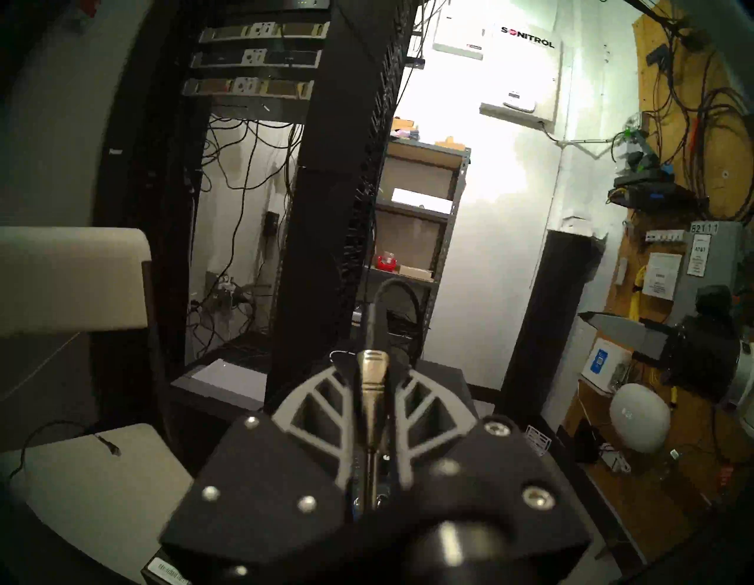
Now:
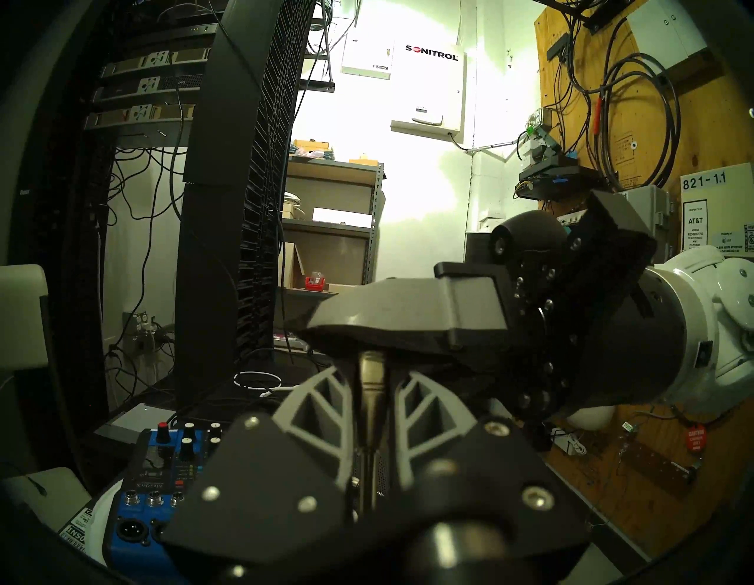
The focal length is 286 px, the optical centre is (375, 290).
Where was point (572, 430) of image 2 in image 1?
[621, 448]
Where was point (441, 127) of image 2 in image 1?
[533, 115]
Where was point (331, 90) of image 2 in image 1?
[421, 66]
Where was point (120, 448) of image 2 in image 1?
[197, 400]
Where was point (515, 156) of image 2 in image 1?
[608, 156]
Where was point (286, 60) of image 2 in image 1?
[398, 44]
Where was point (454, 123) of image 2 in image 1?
[546, 112]
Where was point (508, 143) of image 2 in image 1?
[601, 141]
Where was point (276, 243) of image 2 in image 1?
[368, 227]
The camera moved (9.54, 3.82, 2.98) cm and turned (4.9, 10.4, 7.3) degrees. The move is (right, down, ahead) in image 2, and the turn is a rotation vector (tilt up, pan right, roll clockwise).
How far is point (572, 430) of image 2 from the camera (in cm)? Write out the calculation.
Match in image 1: (621, 448)
Lens distortion: too large to triangulate
Depth ≈ 103.2 cm
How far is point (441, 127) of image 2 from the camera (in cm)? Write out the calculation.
Match in image 1: (533, 115)
Lens distortion: too large to triangulate
Depth ≈ 181.7 cm
